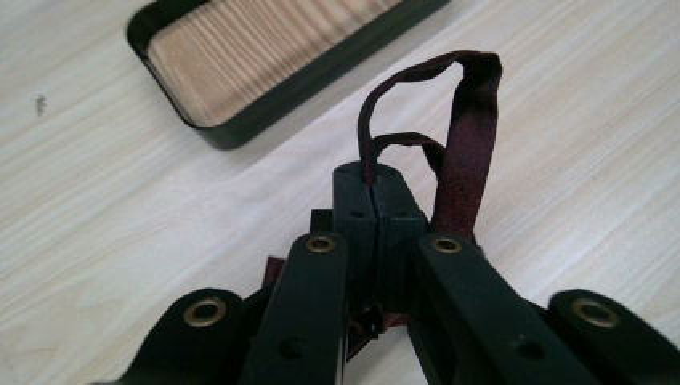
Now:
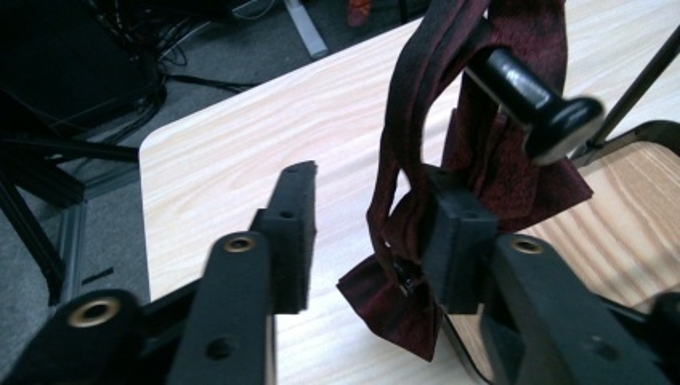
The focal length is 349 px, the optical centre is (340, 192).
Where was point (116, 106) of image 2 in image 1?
out of view
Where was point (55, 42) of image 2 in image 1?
out of view
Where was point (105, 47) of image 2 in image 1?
out of view
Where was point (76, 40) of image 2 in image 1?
out of view
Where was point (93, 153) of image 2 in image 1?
out of view
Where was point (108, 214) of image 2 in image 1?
out of view
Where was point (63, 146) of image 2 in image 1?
out of view
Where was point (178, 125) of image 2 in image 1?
out of view
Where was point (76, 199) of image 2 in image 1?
out of view
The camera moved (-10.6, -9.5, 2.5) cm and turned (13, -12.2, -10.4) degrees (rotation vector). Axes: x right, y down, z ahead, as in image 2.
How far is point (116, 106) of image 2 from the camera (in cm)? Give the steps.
In image 1: out of view, so can't triangulate
Depth: about 131.1 cm
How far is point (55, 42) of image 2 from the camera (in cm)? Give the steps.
In image 1: out of view, so can't triangulate
Depth: about 107.2 cm
